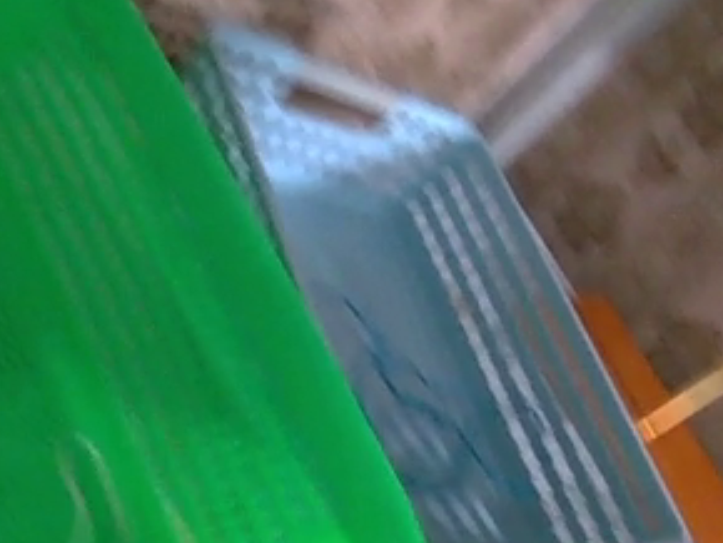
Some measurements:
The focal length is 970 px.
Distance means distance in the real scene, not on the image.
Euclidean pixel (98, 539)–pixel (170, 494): 0.031 meters
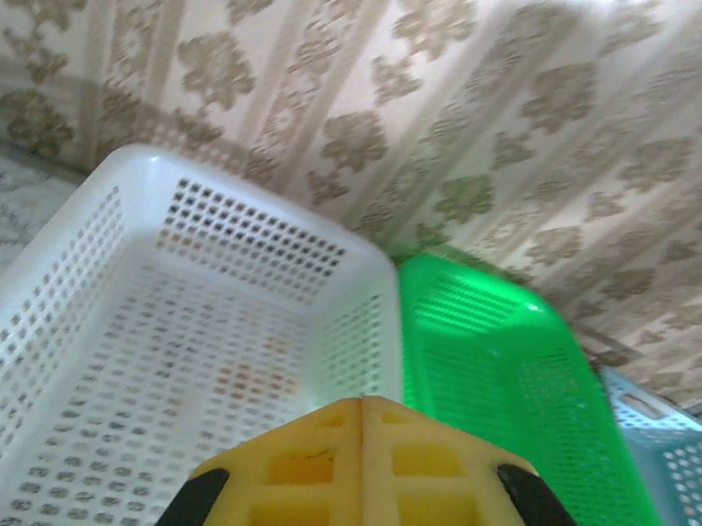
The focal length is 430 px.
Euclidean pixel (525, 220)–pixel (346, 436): 0.474 meters
